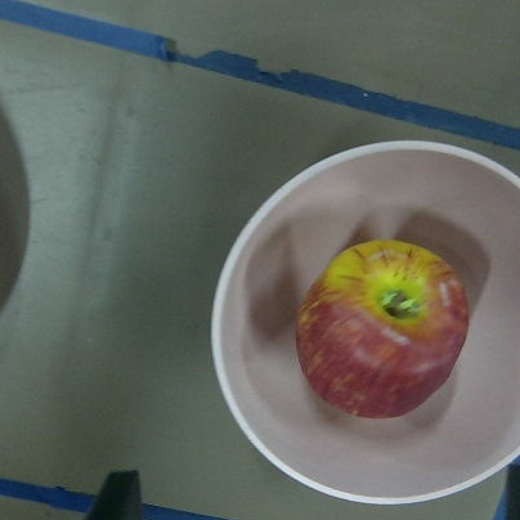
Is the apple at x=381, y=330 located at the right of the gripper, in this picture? yes
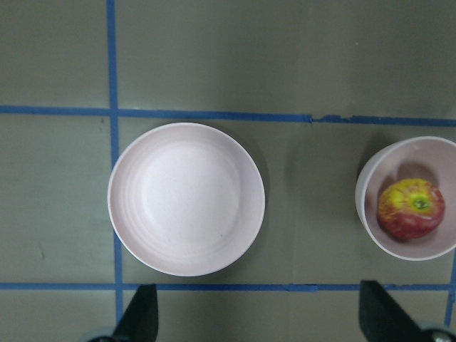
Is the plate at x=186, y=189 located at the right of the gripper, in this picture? no
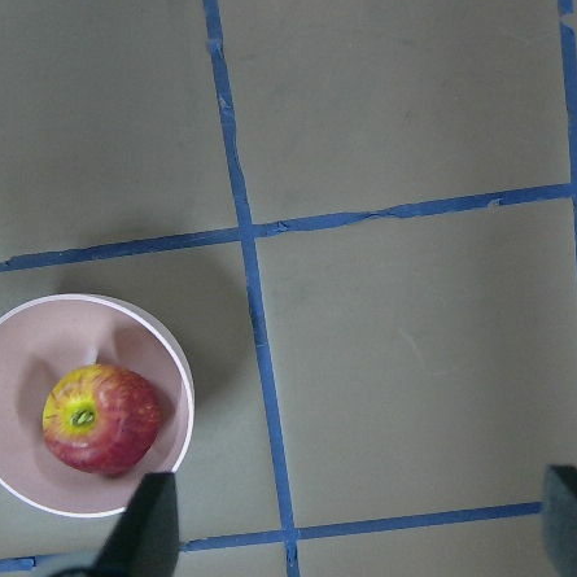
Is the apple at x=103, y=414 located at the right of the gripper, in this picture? no
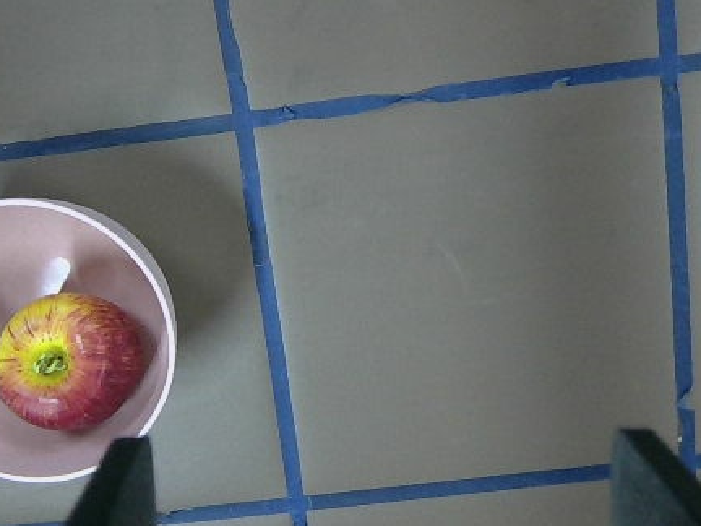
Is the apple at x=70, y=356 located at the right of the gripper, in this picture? no
